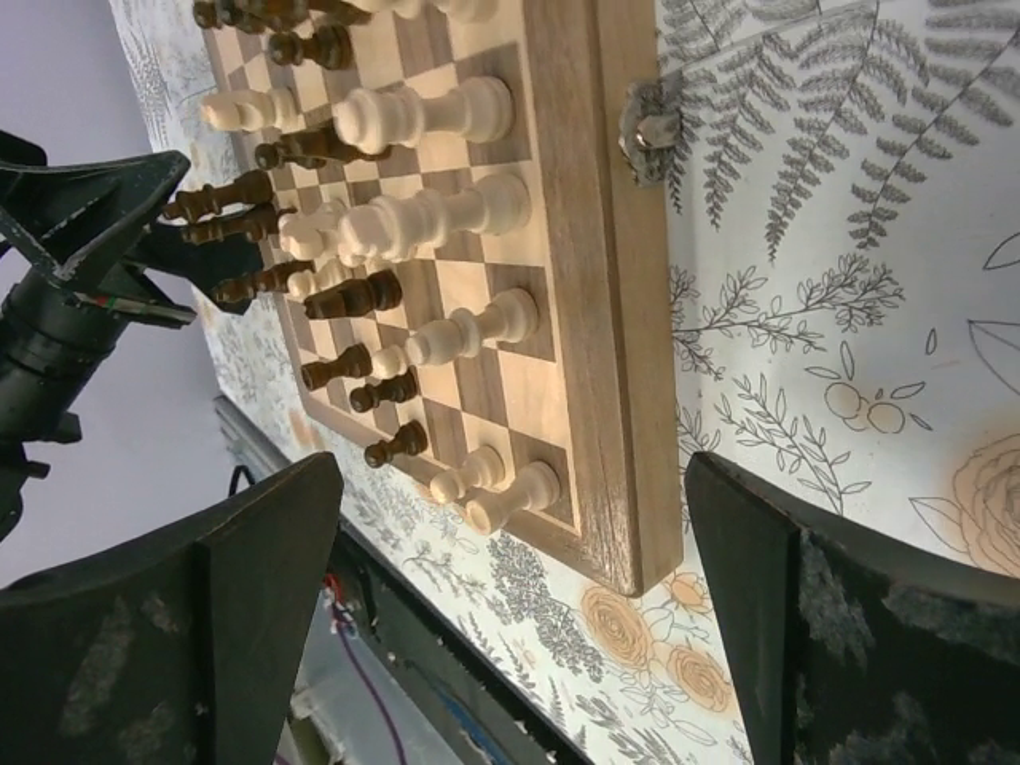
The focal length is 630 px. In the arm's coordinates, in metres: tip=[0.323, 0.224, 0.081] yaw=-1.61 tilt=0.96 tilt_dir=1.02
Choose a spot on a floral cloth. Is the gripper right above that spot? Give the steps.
Floral cloth: at (845, 184)
Going straight down, the gripper lands at: (695, 385)
Error right in the image ≈ 0.033 m
Error up in the image ≈ 0.063 m
Image right, in the arm's axes = (cos(yaw), sin(yaw)) = (cos(-1.61), sin(-1.61)) = (-0.039, -0.999)
Image up, in the arm's axes = (-sin(yaw), cos(yaw)) = (0.999, -0.039)
Move = error right * image right + error up * image up = 0.033 * (-0.039, -0.999) + 0.063 * (0.999, -0.039) = (0.062, -0.035) m
Target = tip + move = (0.323, 0.224) + (0.062, -0.035) = (0.385, 0.189) m
Distance to move = sqrt(0.062^2 + (-0.035)^2) = 0.071 m
Lined up (within 0.02 m)? 0.071 >= 0.02, so no
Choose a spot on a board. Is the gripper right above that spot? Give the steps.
Board: at (579, 397)
Going straight down, the gripper lands at: (695, 385)
Error right in the image ≈ -0.025 m
Error up in the image ≈ -0.005 m
Image right, in the arm's axes = (cos(yaw), sin(yaw)) = (cos(-1.61), sin(-1.61)) = (-0.039, -0.999)
Image up, in the arm's axes = (-sin(yaw), cos(yaw)) = (0.999, -0.039)
Move = error right * image right + error up * image up = -0.025 * (-0.039, -0.999) + (-0.005) * (0.999, -0.039) = (-0.004, 0.025) m
Target = tip + move = (0.323, 0.224) + (-0.004, 0.025) = (0.319, 0.249) m
Distance to move = sqrt((-0.004)^2 + 0.025^2) = 0.025 m
Lined up (within 0.02 m)? 0.025 >= 0.02, so no
